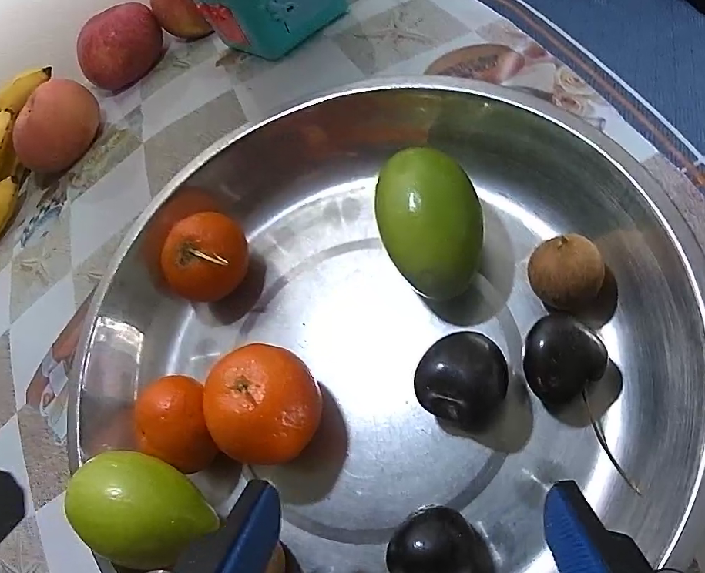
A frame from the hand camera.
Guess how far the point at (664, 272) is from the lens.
The depth is 12.3 cm.
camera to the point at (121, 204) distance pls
25.6 cm or so.
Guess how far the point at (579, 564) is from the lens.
Looks like 7.5 cm.
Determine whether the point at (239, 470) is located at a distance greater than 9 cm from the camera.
yep
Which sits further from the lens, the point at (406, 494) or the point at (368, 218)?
I'd go with the point at (368, 218).
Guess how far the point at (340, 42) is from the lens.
The depth is 26.2 cm.
